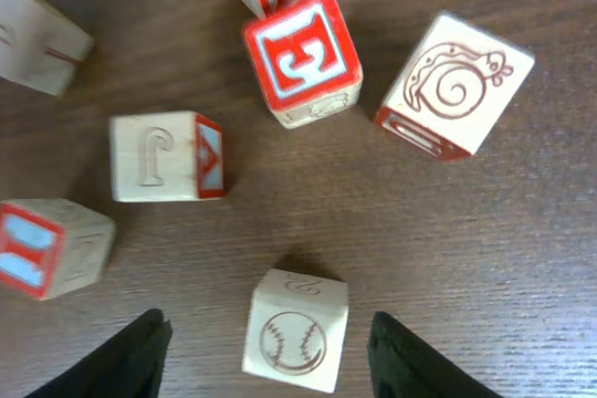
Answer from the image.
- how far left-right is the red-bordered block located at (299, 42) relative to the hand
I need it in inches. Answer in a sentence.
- The side offset from the fingertips to the red-bordered block located at (299, 42) works out to 0.4in to the right.
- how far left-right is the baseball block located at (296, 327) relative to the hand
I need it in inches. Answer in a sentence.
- The side offset from the fingertips to the baseball block located at (296, 327) works out to 0.4in to the right.
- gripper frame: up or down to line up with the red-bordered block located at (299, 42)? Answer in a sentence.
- For pointing at the red-bordered block located at (299, 42), the required vertical shift in the tool frame is up.
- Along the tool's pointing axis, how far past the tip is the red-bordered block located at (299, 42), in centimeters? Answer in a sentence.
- The approach depth from the fingertips to the red-bordered block located at (299, 42) is about 5.1cm.
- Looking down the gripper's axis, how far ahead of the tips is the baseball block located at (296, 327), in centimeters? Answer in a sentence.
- Along where the gripper points, the separation between its tips and the baseball block located at (296, 327) is 1.5cm.
